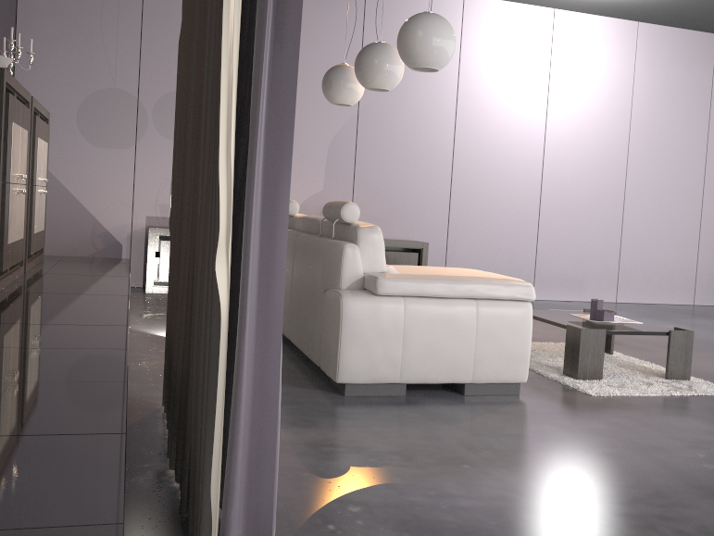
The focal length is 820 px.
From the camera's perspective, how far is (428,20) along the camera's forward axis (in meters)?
4.06

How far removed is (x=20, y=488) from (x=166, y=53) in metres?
6.38

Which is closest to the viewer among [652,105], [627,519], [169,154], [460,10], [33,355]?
[627,519]

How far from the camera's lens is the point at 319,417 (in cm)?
322

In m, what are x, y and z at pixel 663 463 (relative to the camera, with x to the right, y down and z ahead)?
(1.08, 0.69, 2.85)

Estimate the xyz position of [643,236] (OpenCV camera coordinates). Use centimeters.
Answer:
(310, -34, 874)

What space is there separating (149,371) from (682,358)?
2.77 meters

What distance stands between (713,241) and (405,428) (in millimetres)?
7037

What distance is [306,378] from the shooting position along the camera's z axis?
3.95m

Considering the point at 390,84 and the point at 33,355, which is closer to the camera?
the point at 33,355

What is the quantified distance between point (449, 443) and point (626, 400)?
1.30 metres

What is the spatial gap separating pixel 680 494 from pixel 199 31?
2021 mm

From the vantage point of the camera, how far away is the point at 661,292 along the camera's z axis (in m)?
8.86

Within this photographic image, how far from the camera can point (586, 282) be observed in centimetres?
861

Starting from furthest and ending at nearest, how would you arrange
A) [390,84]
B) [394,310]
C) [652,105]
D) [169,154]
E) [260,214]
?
[652,105], [169,154], [390,84], [394,310], [260,214]

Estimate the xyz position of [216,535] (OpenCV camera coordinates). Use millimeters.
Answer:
(-264, 503, 1566)

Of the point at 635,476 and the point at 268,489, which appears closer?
the point at 268,489

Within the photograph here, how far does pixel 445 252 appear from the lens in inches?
321

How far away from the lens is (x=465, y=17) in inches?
315

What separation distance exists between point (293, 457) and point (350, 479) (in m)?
0.27

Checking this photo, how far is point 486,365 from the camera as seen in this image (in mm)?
3738

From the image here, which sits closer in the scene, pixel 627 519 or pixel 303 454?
pixel 627 519

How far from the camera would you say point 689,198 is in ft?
29.1
